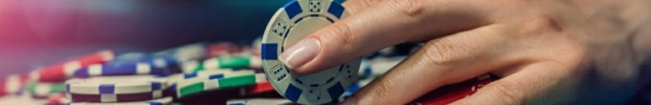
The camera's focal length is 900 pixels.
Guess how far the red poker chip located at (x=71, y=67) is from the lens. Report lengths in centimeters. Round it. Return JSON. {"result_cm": 42}
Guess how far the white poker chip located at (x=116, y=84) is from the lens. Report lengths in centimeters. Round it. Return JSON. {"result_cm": 34}
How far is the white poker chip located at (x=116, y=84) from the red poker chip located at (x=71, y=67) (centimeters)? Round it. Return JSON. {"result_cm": 9}
